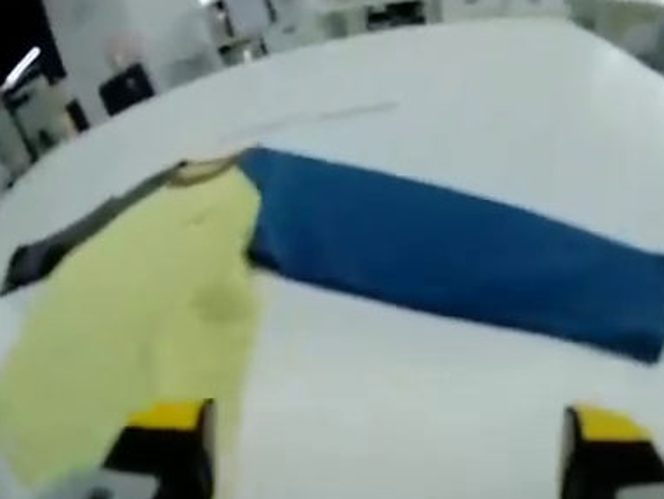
(1) How far into the scene is the point at (225, 442), counting from the camera (cm)? Answer in a sentence.
Solution: The point at (225, 442) lies at roughly 18.1 cm from the camera.
(2) Which sits in front relative to the camera, the point at (374, 13) or the point at (565, 42)? Answer in a sentence.
Solution: Comparing the point at (374, 13) and the point at (565, 42), the smaller distance from the camera belongs to the point at (565, 42).
(3) How far into the scene is the point at (275, 480), counting from the camera (cm)? Answer in a sentence.
Solution: The distance from the camera to the point at (275, 480) is 15.9 cm.
(4) How far is the point at (470, 308) from where the picture was taken (cm)? Tell me briefly.
Solution: The point at (470, 308) sits 20.0 cm from the camera.
(5) Looking at this photo, what's the depth of the point at (466, 277) (cm)? Answer in a sentence.
Solution: In this image, the depth of the point at (466, 277) is roughly 21.7 cm.
(6) What's the z-distance of the point at (485, 303) from the camera (cm)? Answer in a sentence.
Solution: In camera coordinates, the point at (485, 303) has a depth of 19.8 cm.
(7) What's the 3D distance the point at (565, 42) to the point at (374, 13) (cm)? Answer in a sentence.
Solution: From the point at (565, 42) to the point at (374, 13) it is 454.8 cm.
